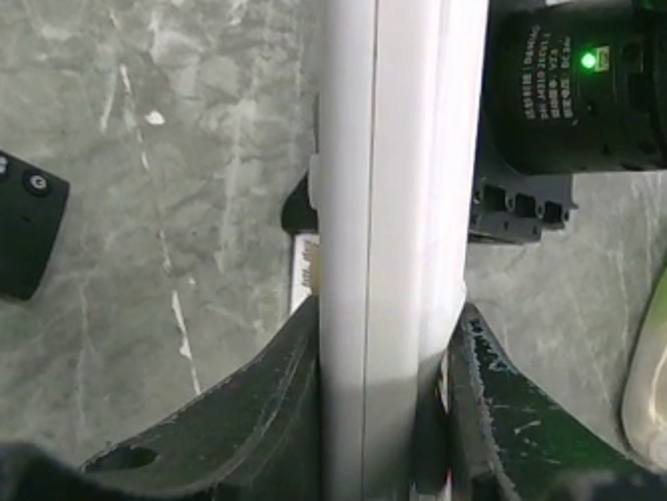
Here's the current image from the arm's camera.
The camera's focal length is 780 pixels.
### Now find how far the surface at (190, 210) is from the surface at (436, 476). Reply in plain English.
Straight-line distance, the surface at (436, 476) to the surface at (190, 210): 19.2 centimeters.

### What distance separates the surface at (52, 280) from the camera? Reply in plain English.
The camera is separated from the surface at (52, 280) by 24.9 centimeters.

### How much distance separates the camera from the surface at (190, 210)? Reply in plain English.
The estimated depth of the surface at (190, 210) from the camera is 29.2 centimeters.

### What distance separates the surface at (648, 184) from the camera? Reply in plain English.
Seen from the camera, the surface at (648, 184) lies at a depth of 62.6 centimeters.

